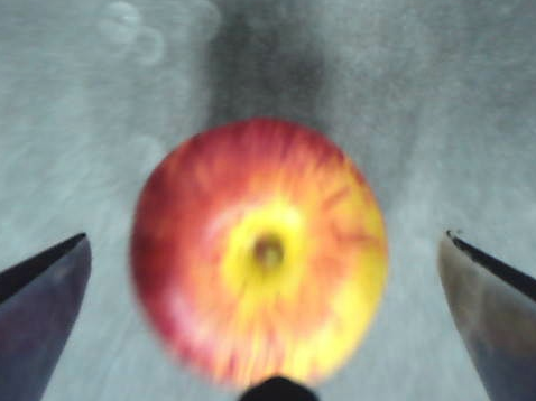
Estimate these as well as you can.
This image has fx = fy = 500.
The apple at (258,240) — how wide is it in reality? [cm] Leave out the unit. 7.0
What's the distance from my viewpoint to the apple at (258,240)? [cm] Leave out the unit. 13.1
